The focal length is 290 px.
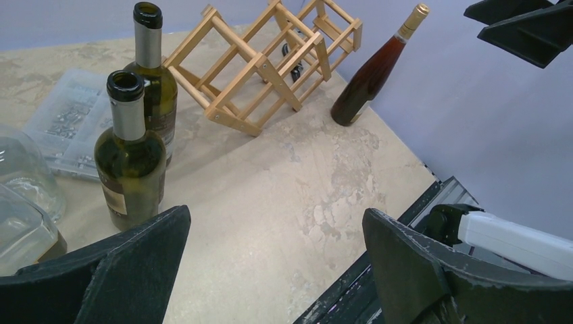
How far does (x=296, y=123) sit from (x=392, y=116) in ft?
1.15

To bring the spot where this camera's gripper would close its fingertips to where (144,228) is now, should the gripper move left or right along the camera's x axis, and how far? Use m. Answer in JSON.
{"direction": "left", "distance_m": 0.046}

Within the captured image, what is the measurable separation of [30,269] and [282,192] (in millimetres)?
533

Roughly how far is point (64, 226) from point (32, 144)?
0.461 ft

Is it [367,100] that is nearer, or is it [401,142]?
[367,100]

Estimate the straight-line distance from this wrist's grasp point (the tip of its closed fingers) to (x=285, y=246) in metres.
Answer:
0.41

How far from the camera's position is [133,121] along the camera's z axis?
276mm

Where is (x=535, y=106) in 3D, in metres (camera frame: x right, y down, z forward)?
(0.539, -0.125, 0.633)

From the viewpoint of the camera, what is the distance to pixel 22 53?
55.2 cm

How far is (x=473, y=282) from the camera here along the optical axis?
6.0 cm

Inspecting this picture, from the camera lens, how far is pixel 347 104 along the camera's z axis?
726 mm

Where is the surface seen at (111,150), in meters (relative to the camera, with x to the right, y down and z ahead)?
(-0.188, -0.014, 0.304)

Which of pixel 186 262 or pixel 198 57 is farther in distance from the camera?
pixel 198 57

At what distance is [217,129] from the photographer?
0.62 m

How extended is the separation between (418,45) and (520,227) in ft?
1.67

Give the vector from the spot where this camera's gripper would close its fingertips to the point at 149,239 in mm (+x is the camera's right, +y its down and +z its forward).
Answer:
(-43, 3, -45)

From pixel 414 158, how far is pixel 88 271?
2.805 ft

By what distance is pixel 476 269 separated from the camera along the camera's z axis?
0.07 m

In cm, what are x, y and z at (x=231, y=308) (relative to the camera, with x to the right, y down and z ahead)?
(-9.1, 22.5, 45.0)

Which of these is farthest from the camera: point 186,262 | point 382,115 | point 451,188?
point 382,115

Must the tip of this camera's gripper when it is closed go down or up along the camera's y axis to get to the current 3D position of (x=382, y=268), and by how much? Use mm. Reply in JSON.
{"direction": "down", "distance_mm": 18}

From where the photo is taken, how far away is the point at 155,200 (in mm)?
385

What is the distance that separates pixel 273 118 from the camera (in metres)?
0.70

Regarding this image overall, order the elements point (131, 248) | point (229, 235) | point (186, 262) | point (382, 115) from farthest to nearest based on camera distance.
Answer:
point (382, 115)
point (229, 235)
point (186, 262)
point (131, 248)

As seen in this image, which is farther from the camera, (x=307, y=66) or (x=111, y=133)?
(x=307, y=66)

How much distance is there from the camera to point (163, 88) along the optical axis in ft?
1.26

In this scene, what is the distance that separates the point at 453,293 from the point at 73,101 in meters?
0.60
